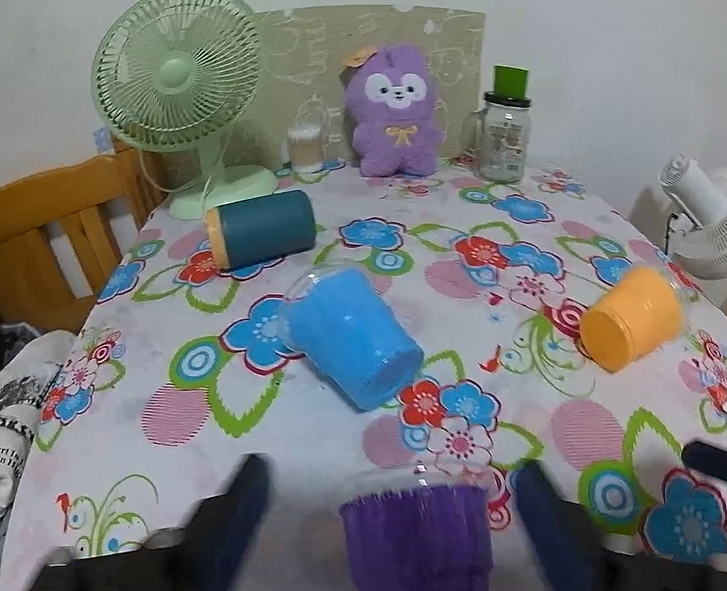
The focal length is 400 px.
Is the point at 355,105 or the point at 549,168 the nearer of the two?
the point at 355,105

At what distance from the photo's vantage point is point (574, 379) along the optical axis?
0.26 meters

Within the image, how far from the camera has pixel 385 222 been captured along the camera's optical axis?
46.7 centimetres

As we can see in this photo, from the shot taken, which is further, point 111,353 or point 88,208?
point 88,208

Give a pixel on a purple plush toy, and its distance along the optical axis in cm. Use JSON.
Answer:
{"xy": [396, 111], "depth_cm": 54.5}

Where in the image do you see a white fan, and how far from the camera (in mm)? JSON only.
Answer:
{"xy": [714, 220], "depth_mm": 578}

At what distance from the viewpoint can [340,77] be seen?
1.931 feet

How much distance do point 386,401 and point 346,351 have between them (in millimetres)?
50

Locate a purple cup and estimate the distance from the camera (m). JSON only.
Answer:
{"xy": [418, 569], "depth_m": 0.109}

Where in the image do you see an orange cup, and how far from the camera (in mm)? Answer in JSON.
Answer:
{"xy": [635, 324], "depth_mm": 238}

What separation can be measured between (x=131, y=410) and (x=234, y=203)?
22.4cm

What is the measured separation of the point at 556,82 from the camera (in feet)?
2.01

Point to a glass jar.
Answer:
[504,131]

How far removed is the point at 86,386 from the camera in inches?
10.90

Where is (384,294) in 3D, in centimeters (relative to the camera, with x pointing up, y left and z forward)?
(0.1, -1.9, 35.0)

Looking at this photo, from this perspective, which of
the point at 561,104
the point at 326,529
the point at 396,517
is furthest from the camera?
the point at 561,104

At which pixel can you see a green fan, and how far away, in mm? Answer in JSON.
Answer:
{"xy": [179, 78], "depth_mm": 366}

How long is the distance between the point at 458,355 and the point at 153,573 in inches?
10.11

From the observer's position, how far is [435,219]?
18.60 inches

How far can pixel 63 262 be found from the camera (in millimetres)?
662

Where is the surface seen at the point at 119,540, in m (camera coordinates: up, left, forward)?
(-0.140, 0.154, 0.173)

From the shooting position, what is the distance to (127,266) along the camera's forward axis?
0.43 metres

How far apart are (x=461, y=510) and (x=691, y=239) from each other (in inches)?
34.09
